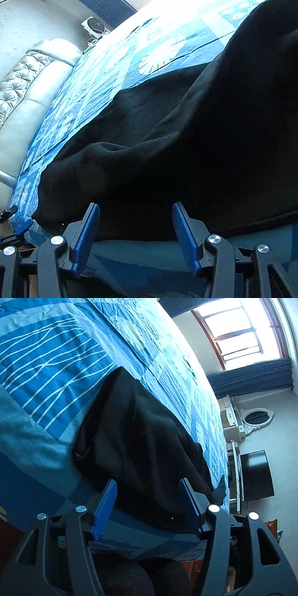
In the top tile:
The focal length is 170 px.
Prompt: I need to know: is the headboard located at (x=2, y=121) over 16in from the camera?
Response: Yep

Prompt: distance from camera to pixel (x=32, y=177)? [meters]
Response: 0.584m

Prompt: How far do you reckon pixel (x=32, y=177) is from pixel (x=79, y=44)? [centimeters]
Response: 221.0cm

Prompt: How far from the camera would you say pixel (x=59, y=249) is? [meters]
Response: 0.062m

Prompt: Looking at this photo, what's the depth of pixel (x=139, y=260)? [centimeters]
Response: 13.9cm

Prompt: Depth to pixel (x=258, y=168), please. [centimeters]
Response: 10.9cm

